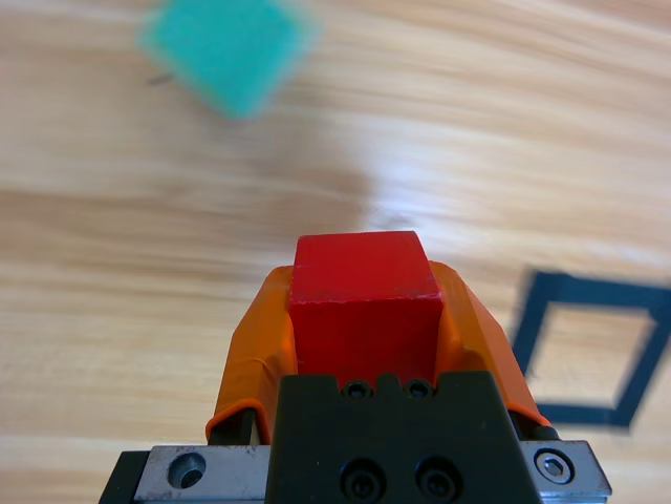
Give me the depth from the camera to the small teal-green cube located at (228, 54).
170 mm.
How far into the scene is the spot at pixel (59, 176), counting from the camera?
181 mm.
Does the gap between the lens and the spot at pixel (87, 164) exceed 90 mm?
Yep.
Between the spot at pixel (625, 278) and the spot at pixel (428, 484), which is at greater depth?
The spot at pixel (625, 278).
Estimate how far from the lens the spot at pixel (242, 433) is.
83 mm.
